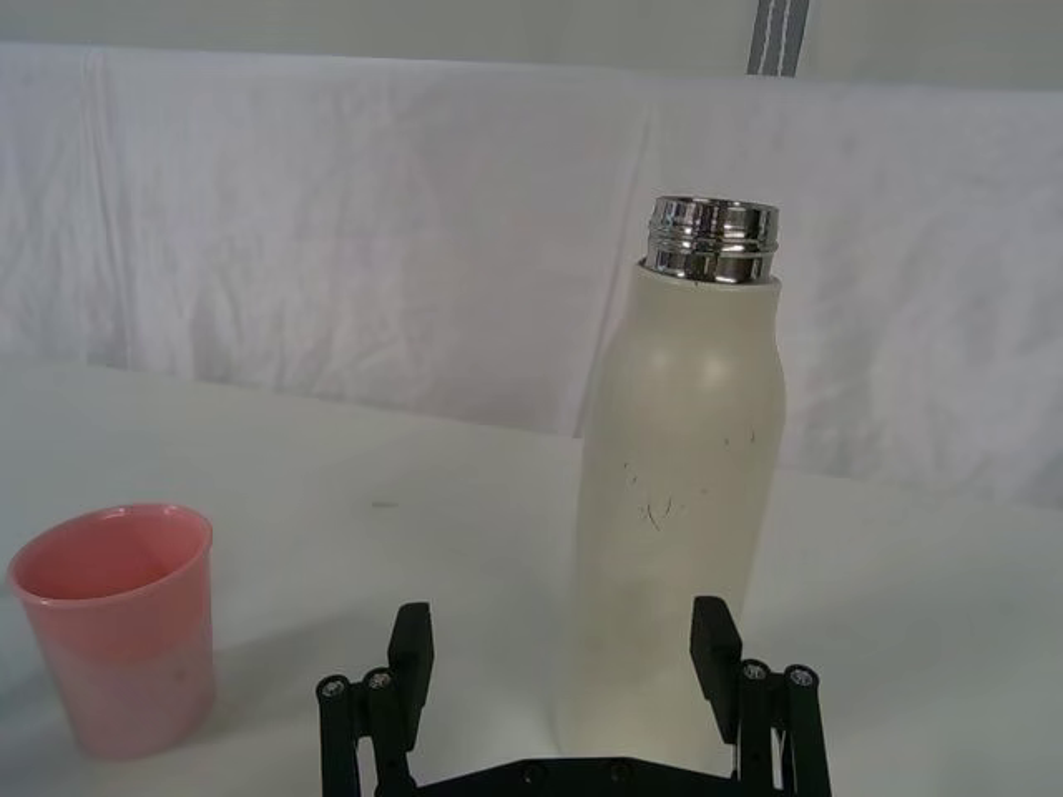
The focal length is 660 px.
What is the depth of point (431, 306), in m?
0.643
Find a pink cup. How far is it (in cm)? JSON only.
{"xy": [122, 623], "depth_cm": 23.1}
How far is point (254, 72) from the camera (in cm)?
60.5
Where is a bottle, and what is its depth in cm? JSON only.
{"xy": [673, 517], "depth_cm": 21.1}
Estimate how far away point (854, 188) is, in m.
0.531
